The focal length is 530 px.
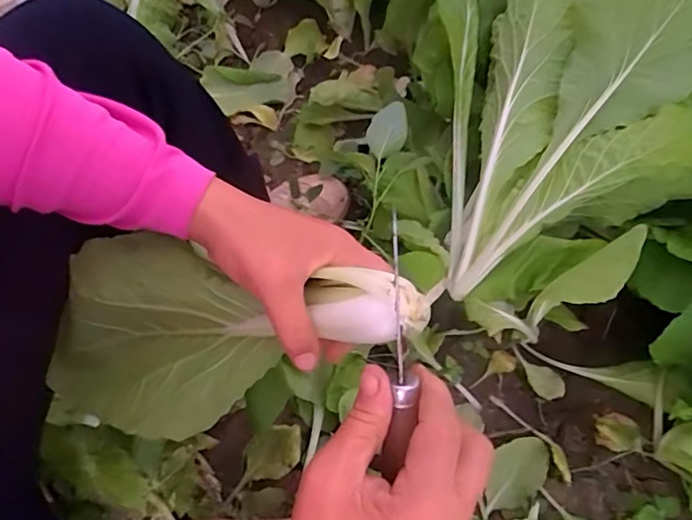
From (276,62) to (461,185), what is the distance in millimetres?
439

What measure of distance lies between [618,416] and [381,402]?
1.796 feet

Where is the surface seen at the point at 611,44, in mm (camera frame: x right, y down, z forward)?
(251, -204, 503)

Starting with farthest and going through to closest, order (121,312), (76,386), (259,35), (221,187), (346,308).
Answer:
1. (259,35)
2. (76,386)
3. (121,312)
4. (221,187)
5. (346,308)

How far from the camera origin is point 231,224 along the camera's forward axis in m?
0.285

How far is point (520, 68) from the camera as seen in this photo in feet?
1.747

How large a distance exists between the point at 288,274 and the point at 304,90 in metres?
0.671

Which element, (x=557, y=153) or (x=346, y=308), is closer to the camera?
(x=346, y=308)

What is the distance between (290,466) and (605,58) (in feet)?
1.805

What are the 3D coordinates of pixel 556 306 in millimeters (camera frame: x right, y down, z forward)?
(255, 57, 645)

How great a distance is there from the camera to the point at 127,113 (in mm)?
310

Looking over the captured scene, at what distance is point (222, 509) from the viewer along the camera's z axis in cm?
61.6

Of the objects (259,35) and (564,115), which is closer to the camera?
(564,115)

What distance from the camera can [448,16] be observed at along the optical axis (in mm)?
564

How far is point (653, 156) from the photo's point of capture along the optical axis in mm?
506

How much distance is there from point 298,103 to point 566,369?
1.887 feet

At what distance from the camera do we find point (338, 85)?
2.642ft

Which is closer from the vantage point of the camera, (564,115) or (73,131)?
(73,131)

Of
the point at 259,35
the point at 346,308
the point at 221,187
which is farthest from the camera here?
the point at 259,35

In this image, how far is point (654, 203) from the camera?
602 millimetres

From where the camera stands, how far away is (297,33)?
91.7 centimetres

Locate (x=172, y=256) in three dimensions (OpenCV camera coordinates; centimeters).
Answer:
(-11.3, -0.2, 34.7)

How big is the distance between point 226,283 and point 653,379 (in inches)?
21.72
